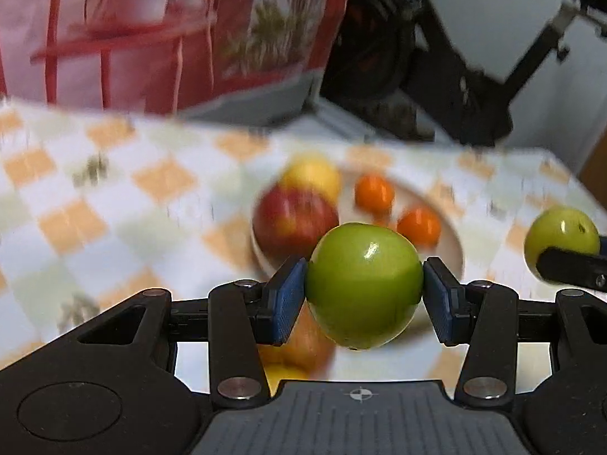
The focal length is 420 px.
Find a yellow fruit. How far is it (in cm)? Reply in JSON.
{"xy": [316, 173], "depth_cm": 35.7}
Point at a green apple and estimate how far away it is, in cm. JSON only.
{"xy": [365, 271], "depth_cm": 12.8}
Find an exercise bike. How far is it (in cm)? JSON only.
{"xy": [377, 57], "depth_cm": 137.8}
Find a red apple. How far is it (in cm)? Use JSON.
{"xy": [291, 218], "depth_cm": 30.1}
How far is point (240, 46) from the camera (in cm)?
101.3
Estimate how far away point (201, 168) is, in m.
0.401
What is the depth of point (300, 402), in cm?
5.9
